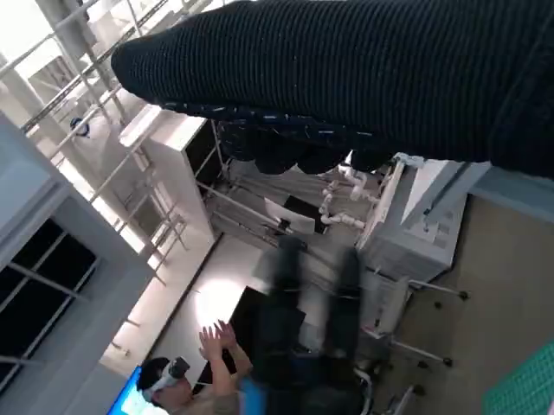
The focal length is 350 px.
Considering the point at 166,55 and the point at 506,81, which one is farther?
the point at 166,55

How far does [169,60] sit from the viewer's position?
78 millimetres

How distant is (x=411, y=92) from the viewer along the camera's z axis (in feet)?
0.204

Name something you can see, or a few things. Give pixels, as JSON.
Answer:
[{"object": "person", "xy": [186, 380]}]

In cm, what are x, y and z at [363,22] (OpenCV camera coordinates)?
(1.6, -3.4, 6.4)

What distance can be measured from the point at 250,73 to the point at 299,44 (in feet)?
0.037

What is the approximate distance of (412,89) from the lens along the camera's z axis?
6.2cm

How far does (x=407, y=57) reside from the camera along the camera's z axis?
0.200 feet

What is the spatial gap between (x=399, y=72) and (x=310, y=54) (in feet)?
0.056

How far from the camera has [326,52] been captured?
66 millimetres

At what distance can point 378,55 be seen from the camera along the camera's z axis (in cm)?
6.3

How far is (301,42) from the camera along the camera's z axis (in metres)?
0.067

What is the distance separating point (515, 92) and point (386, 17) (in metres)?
0.025

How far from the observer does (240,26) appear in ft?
0.234

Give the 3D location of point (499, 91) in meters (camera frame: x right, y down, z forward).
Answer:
(0.036, -0.018, 0.056)

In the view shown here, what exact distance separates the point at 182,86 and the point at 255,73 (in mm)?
19
